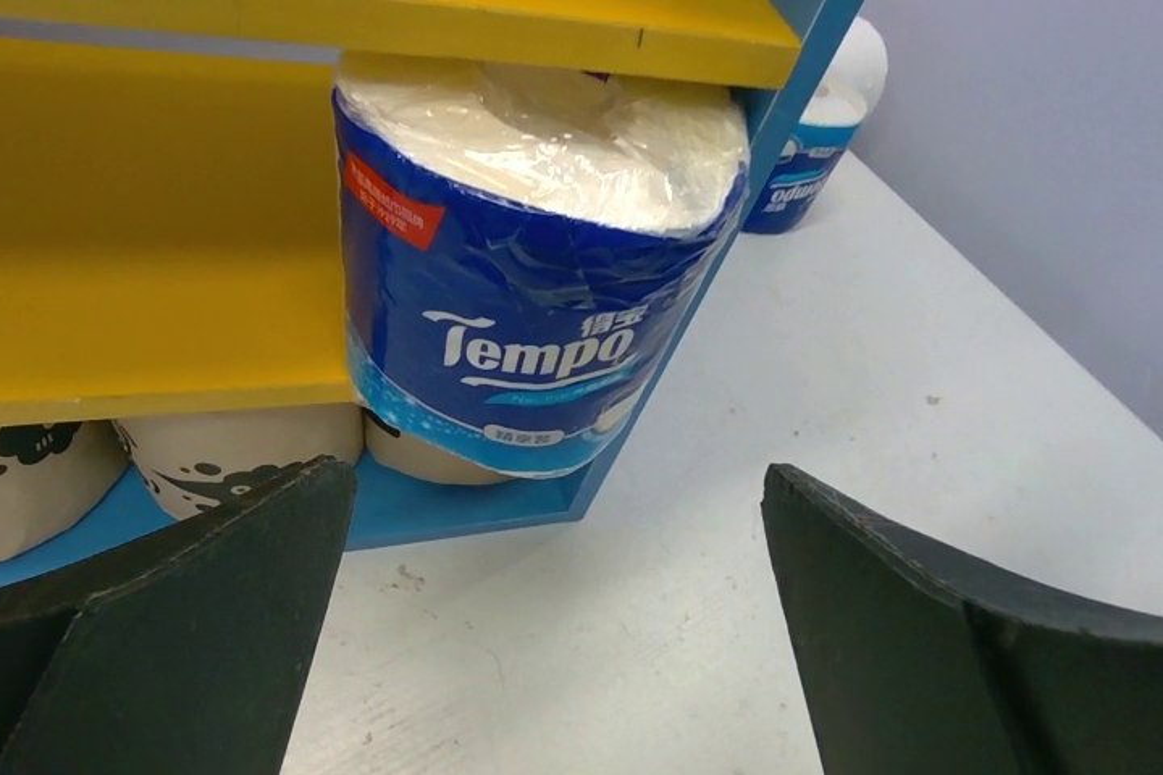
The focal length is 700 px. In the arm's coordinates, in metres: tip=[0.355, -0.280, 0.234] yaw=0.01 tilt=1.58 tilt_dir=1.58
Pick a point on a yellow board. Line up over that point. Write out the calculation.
Yellow board: pixel (121, 275)
Where the gripper would land: (443, 733)
Error right in the picture ≈ -0.142 m
Error up in the picture ≈ 0.103 m
Picture right, in the arm's axes = (cos(yaw), sin(yaw)) = (cos(0.01), sin(0.01)) = (1.000, 0.010)
Picture up, in the arm's axes = (-sin(yaw), cos(yaw)) = (-0.010, 1.000)
Move = error right × picture right + error up × picture up = -0.142 × (1.000, 0.010) + 0.103 × (-0.010, 1.000) = (-0.143, 0.102) m
Target = tip + move = (0.355, -0.280) + (-0.143, 0.102) = (0.212, -0.178) m
Distance to move = √((-0.143)² + 0.102²) = 0.176 m
Lined up to begin with (within 0.02 m)? 0.176 ≥ 0.02, so no
